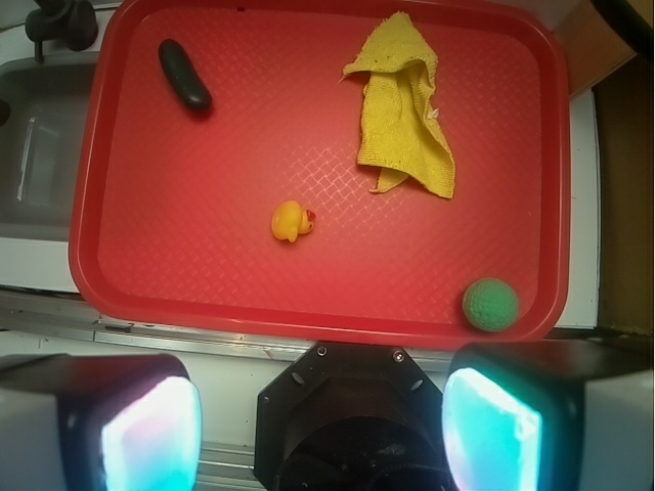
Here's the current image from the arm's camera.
Which direction should the green ball be nudged, right or left, to bring it sideways toward the pickle in the picture?
[a] left
[b] right
[a] left
I want a half-size crop that excludes the green ball. Which half do I discard, right or left?
[a] left
[b] right
[b] right
